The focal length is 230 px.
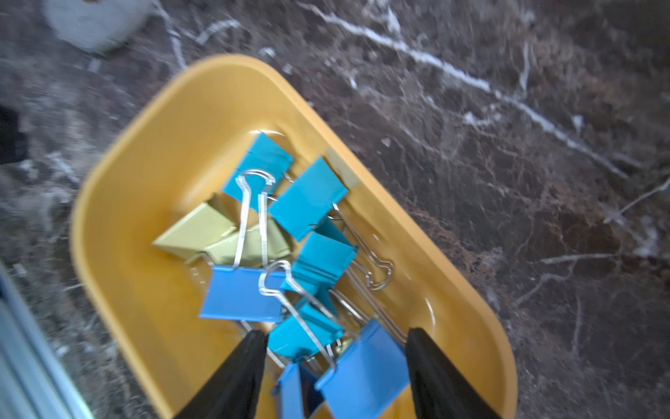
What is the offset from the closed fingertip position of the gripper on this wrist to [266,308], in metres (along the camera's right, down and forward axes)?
(-0.043, 0.009, 0.056)

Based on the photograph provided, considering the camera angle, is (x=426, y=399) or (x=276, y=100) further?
(x=276, y=100)

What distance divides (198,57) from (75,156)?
15.6 cm

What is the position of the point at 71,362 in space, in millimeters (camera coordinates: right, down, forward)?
(-239, 130, 214)

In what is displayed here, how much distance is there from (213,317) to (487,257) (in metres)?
0.19

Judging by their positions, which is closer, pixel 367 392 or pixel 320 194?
pixel 367 392

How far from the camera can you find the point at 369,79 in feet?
0.63

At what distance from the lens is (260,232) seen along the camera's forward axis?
0.17m

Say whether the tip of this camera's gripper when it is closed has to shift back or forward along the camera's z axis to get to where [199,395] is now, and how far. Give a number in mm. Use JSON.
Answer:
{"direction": "back", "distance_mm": 32}

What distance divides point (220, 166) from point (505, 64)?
0.24m

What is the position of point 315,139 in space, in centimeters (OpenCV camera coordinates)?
(-1.0, -4.1, 14.9)

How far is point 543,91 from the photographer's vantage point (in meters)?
0.17

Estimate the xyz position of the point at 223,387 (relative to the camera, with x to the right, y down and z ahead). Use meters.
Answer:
(-0.030, 0.046, 0.066)

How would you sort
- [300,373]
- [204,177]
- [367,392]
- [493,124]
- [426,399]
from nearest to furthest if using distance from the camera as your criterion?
[426,399], [367,392], [300,373], [493,124], [204,177]

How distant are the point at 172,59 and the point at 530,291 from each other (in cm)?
34.8

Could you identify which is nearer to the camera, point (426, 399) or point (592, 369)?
point (426, 399)

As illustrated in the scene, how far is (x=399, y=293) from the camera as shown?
17.5cm

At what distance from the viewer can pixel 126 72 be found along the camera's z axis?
23.0 cm

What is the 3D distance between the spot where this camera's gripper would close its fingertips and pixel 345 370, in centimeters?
5.1

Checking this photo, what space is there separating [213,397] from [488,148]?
204mm

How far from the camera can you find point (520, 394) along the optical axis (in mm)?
159

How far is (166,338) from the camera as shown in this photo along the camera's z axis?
0.15 meters

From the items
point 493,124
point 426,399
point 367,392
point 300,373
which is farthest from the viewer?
point 493,124

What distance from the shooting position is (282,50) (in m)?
0.20

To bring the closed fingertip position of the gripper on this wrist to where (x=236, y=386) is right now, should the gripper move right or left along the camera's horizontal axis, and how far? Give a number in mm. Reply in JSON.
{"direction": "left", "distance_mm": 29}

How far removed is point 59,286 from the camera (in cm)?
22.2

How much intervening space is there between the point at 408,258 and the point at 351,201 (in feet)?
0.18
